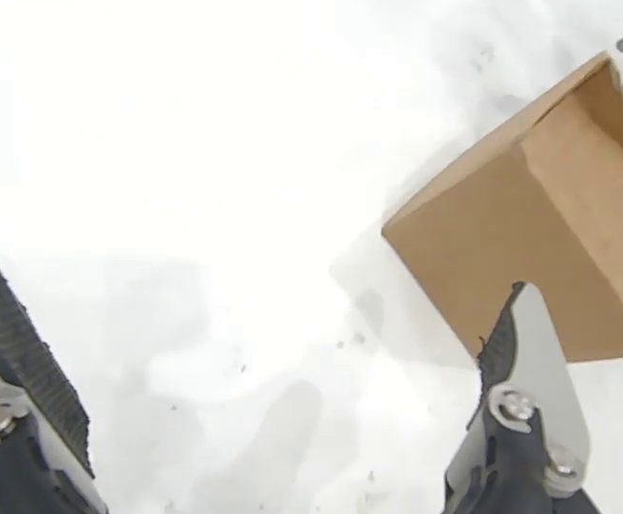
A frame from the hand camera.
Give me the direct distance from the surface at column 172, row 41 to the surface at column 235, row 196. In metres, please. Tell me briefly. My estimate is 0.074 m.
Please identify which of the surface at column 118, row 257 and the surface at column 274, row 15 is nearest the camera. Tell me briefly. The surface at column 118, row 257 is closer.
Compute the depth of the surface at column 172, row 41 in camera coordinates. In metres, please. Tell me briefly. Estimated at 0.196 m.
